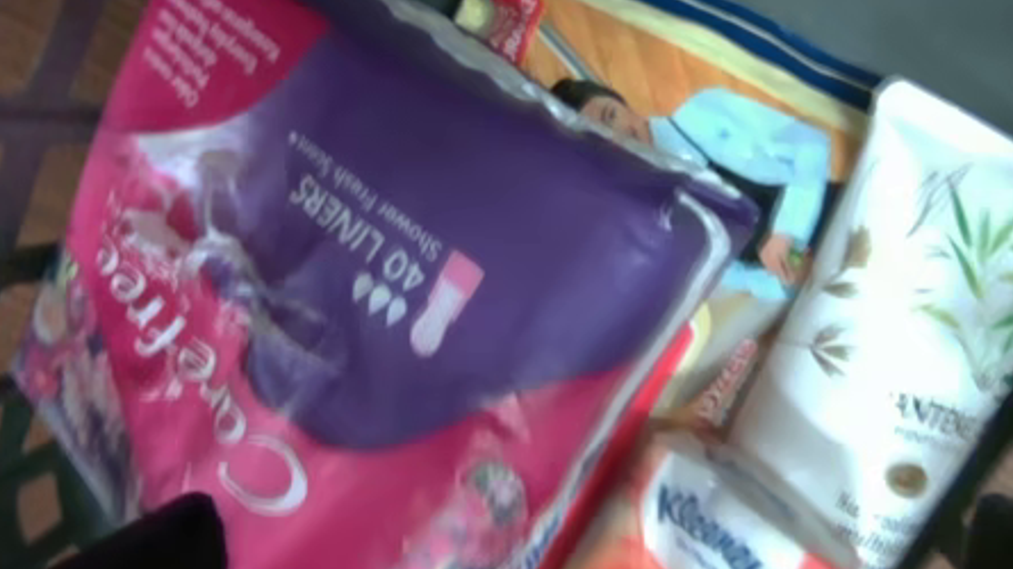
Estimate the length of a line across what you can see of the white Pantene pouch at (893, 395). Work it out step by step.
True span ~ 5.4 cm
Opposite edges: (784, 333), (974, 441)
Span in pixels = sqrt((974 - 784)**2 + (441 - 333)**2) = 219 px
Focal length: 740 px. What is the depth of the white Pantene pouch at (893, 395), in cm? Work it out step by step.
Distance = focal length * true span / span in pixels = 740 * 5.4 / 219 = 18.2 cm
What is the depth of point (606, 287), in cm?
10.7
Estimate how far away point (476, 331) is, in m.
0.11
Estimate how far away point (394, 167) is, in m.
0.12
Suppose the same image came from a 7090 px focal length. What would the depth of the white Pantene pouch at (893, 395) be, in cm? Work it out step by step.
Distance = focal length * true span / span in pixels = 7090 * 5.4 / 219 = 174.8 cm
